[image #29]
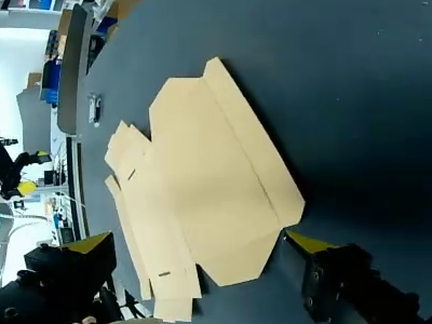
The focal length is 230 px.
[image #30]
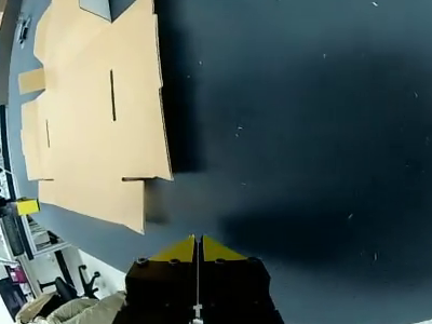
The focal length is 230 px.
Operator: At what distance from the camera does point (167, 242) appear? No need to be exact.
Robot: roughly 16 centimeters
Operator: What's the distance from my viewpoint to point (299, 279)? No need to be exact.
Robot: roughly 11 centimeters
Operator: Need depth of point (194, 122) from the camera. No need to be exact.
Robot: roughly 13 centimeters
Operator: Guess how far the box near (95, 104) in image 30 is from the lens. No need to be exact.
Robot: roughly 18 centimeters
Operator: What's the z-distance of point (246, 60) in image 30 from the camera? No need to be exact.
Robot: roughly 11 centimeters
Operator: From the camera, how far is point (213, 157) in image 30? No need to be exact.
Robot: roughly 13 centimeters
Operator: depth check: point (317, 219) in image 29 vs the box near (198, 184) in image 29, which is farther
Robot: the box near (198, 184) in image 29
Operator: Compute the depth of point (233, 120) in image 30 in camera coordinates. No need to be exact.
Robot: roughly 12 centimeters
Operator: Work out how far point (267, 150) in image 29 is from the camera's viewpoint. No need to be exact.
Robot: roughly 20 centimeters
